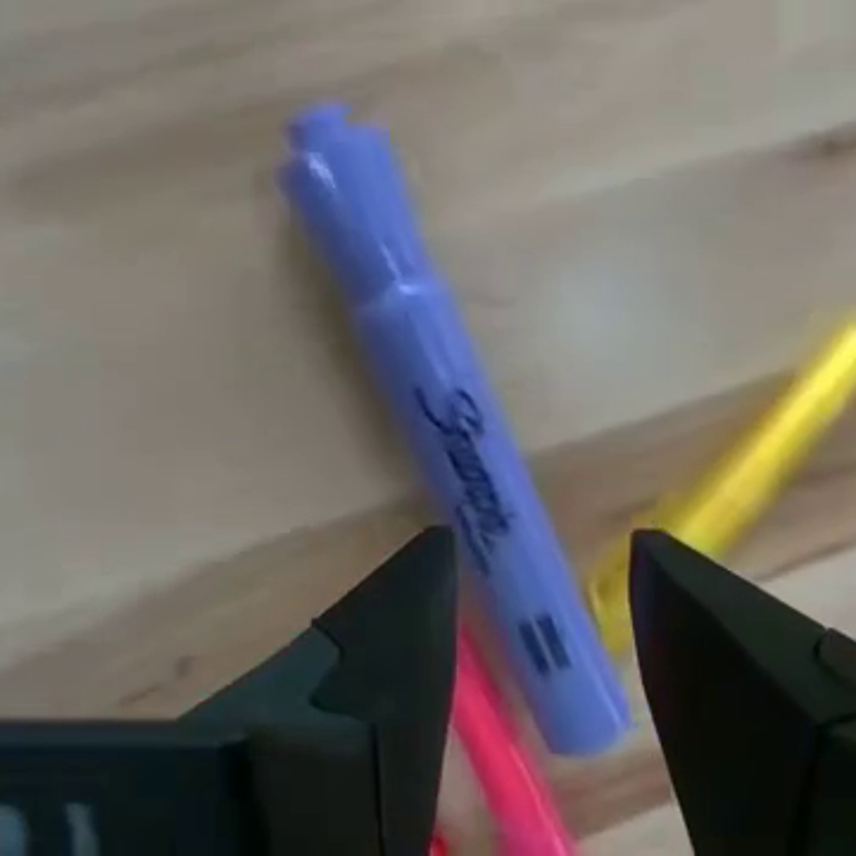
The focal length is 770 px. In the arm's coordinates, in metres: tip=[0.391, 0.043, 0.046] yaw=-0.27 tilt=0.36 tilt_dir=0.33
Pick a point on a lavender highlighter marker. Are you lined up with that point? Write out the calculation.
Lavender highlighter marker: pixel (445, 441)
Spot straight below the gripper: (504, 527)
Offset right in the picture ≈ -0.011 m
Offset up in the picture ≈ 0.016 m
Picture right, in the arm's axes = (cos(yaw), sin(yaw)) = (cos(-0.27), sin(-0.27)) = (0.964, -0.267)
Picture up, in the arm's axes = (-sin(yaw), cos(yaw)) = (0.267, 0.964)
Move = offset right * picture right + offset up * picture up = -0.011 * (0.964, -0.267) + 0.016 * (0.267, 0.964) = (-0.006, 0.018) m
New position = tip + move = (0.391, 0.043) + (-0.006, 0.018) = (0.385, 0.061) m
Distance to move = sqrt((-0.006)^2 + 0.018^2) = 0.019 m
Lined up (within 0.02 m)? 0.019 < 0.02, so yes
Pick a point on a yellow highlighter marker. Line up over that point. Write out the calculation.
Yellow highlighter marker: pixel (766, 450)
Spot straight below the gripper: (504, 527)
Offset right in the picture ≈ 0.054 m
Offset up in the picture ≈ 0.010 m
Picture right, in the arm's axes = (cos(yaw), sin(yaw)) = (cos(-0.27), sin(-0.27)) = (0.964, -0.267)
Picture up, in the arm's axes = (-sin(yaw), cos(yaw)) = (0.267, 0.964)
Move = offset right * picture right + offset up * picture up = 0.054 * (0.964, -0.267) + 0.010 * (0.267, 0.964) = (0.055, -0.005) m
New position = tip + move = (0.391, 0.043) + (0.055, -0.005) = (0.446, 0.038) m
Distance to move = sqrt(0.055^2 + (-0.005)^2) = 0.055 m
Already lined up (within 0.02 m)? 0.055 >= 0.02, so no
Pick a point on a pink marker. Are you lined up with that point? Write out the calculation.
Pink marker: pixel (493, 750)
Spot straight below the gripper: (504, 527)
Offset right in the picture ≈ 0.002 m
Offset up in the picture ≈ -0.049 m
Picture right, in the arm's axes = (cos(yaw), sin(yaw)) = (cos(-0.27), sin(-0.27)) = (0.964, -0.267)
Picture up, in the arm's axes = (-sin(yaw), cos(yaw)) = (0.267, 0.964)
Move = offset right * picture right + offset up * picture up = 0.002 * (0.964, -0.267) + (-0.049) * (0.267, 0.964) = (-0.011, -0.048) m
New position = tip + move = (0.391, 0.043) + (-0.011, -0.048) = (0.380, -0.005) m
Distance to move = sqrt((-0.011)^2 + (-0.048)^2) = 0.049 m
Lined up (within 0.02 m)? 0.049 >= 0.02, so no
